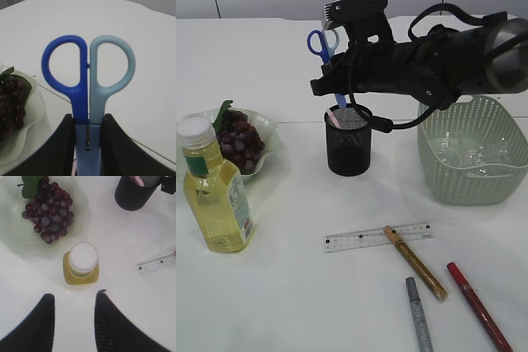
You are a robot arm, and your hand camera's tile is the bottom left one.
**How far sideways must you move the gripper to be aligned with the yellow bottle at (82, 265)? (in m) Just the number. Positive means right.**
0.012

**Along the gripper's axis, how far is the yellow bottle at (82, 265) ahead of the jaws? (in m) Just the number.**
0.152

